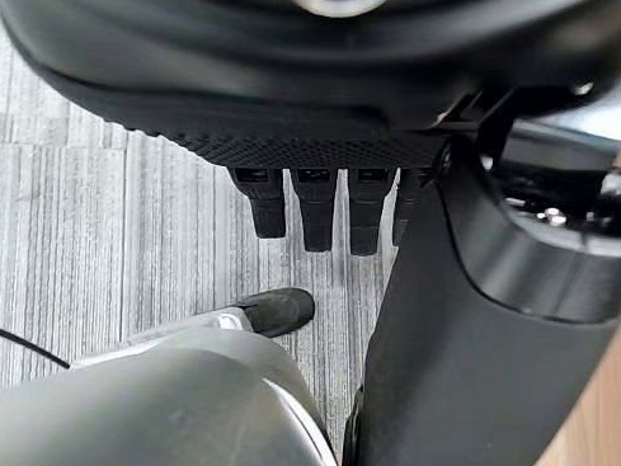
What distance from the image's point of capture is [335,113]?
2.36 inches

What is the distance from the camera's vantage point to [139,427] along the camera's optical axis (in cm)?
8.3

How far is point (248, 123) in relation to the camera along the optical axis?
66 mm

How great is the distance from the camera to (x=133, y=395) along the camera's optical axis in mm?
92

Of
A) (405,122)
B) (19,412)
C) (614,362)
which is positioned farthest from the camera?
(614,362)

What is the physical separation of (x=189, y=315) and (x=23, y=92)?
40.3cm

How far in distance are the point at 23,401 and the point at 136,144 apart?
0.579 m

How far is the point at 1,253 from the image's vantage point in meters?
0.565

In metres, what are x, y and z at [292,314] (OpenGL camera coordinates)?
(-0.024, -0.116, -0.553)

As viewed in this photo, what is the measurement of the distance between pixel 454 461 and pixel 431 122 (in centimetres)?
6.8

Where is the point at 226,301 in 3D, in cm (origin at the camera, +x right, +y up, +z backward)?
(-12.1, -10.1, -58.1)

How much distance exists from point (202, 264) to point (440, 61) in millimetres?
570

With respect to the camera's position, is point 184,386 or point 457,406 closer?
point 457,406

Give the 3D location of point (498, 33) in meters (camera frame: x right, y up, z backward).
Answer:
(0.023, 0.024, -0.045)

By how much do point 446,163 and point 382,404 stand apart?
0.178 ft

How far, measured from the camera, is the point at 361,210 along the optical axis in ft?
0.495

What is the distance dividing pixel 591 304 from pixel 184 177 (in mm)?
604

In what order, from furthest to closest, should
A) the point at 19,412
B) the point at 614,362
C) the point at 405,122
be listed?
1. the point at 614,362
2. the point at 19,412
3. the point at 405,122

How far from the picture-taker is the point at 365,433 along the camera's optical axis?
9.8 centimetres

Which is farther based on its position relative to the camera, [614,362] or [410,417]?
[614,362]

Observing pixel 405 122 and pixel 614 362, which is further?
pixel 614 362

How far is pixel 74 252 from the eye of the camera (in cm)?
57.4

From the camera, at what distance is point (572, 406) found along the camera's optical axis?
0.206ft
